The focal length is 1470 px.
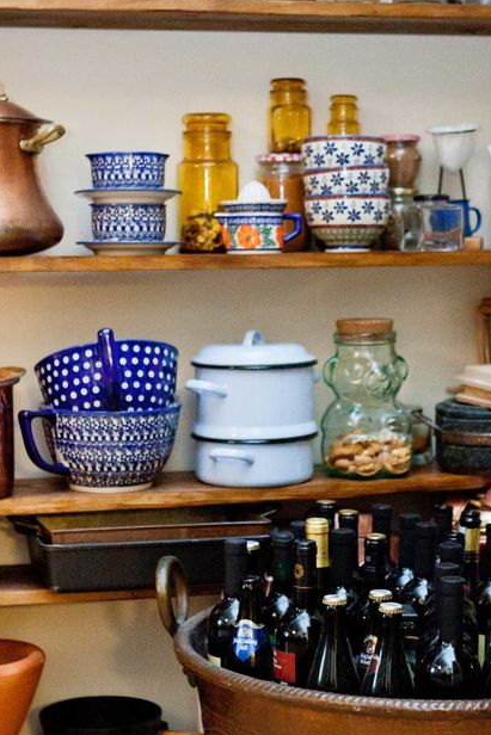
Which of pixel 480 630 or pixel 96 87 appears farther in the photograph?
pixel 96 87

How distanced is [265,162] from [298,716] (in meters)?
1.09

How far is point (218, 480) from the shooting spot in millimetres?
2612

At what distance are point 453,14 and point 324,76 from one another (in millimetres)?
337

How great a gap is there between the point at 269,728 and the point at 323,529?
347mm

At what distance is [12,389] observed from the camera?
2.55 meters

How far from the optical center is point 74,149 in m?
2.76

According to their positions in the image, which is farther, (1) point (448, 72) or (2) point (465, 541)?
(1) point (448, 72)

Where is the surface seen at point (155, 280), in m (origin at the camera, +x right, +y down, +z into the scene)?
(-0.17, -0.17, 2.81)

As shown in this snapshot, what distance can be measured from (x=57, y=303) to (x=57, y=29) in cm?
51

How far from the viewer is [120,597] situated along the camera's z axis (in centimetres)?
255

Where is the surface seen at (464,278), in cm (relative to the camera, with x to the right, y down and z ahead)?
(44, -18, 294)

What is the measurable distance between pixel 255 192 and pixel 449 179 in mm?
514

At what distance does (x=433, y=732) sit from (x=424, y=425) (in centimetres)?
92

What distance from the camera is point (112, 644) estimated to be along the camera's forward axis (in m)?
2.87

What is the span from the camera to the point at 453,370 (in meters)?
2.95

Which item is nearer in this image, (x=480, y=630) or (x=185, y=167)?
(x=480, y=630)

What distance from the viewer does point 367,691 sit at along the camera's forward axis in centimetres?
209

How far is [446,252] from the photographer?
2611 millimetres

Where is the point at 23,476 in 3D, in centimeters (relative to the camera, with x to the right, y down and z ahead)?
(-42, 21, 277)

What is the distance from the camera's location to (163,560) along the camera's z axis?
244cm
